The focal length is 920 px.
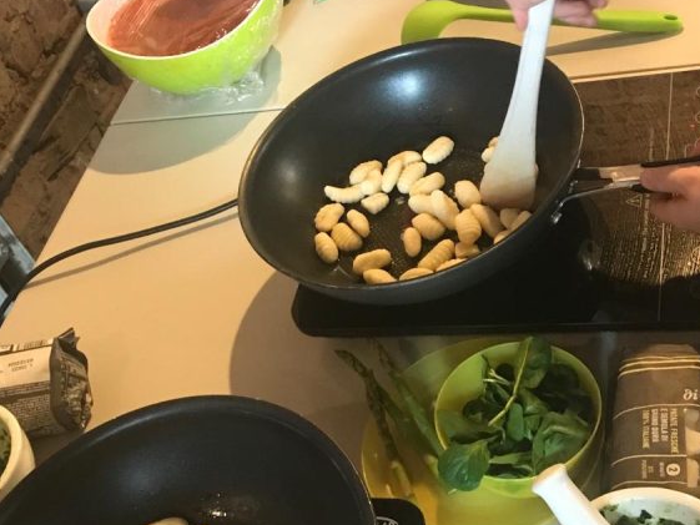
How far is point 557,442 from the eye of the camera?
0.60 metres

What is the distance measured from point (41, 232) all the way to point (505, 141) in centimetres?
94

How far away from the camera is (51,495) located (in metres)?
0.66

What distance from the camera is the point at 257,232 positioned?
78 cm

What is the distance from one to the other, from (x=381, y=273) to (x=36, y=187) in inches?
33.9

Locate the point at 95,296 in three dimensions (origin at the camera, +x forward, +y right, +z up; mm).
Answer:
(936, -257, -34)

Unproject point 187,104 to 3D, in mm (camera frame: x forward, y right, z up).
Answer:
(1115, -195, 191)

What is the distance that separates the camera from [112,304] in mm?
919

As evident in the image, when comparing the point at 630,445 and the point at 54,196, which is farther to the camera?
the point at 54,196

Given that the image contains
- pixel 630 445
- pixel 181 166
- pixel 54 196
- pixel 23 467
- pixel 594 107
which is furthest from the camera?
pixel 54 196

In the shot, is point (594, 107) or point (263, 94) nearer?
point (594, 107)

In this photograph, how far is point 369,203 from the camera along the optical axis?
0.84 meters

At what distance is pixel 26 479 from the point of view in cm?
65

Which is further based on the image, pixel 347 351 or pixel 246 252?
pixel 246 252

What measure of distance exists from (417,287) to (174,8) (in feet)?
1.86

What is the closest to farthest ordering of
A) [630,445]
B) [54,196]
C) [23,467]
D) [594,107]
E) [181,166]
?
[630,445]
[23,467]
[594,107]
[181,166]
[54,196]

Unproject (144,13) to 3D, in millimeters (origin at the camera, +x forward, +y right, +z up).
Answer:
(1089, -242, 293)

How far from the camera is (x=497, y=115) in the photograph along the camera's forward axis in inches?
34.4

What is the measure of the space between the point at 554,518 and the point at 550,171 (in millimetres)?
304

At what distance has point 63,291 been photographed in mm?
958

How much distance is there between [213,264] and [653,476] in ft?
1.60

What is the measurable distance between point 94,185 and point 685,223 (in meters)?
0.67

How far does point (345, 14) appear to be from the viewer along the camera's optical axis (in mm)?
1133
